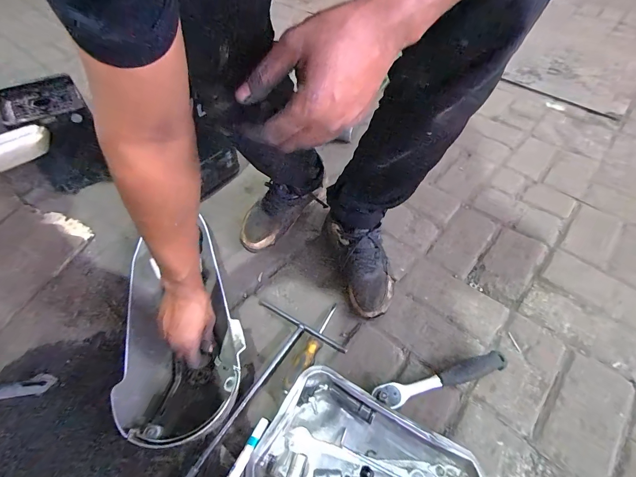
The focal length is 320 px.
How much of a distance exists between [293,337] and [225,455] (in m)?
0.204

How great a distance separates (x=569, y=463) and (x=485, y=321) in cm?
23.5

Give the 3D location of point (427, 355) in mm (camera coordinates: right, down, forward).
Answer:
(202, 215, 588)

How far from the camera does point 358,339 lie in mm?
608

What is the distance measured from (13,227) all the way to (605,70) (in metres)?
1.995

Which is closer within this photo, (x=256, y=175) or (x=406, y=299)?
(x=406, y=299)

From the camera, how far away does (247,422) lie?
0.512 m

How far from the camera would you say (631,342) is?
0.602 metres

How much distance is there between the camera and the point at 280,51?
25.2 cm

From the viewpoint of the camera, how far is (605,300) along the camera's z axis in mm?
662

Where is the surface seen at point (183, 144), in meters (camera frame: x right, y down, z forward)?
(-0.138, -0.097, 0.330)

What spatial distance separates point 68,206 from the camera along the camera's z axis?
77.8 centimetres

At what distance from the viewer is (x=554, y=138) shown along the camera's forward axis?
3.259 ft

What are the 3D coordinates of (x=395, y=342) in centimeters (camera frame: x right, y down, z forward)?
(14.8, 19.8, 60.8)

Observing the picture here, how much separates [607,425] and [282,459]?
0.519 meters

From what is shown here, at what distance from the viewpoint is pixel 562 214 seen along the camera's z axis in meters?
0.814

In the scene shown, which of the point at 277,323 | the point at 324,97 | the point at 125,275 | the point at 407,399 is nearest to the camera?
the point at 324,97

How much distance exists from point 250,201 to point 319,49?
68.5 cm

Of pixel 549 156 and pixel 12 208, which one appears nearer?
pixel 12 208

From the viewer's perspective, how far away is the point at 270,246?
73.0cm

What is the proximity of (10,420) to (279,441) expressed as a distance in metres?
0.403

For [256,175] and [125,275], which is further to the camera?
[256,175]

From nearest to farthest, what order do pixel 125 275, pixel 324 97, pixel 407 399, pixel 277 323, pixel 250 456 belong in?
1. pixel 324 97
2. pixel 250 456
3. pixel 407 399
4. pixel 277 323
5. pixel 125 275
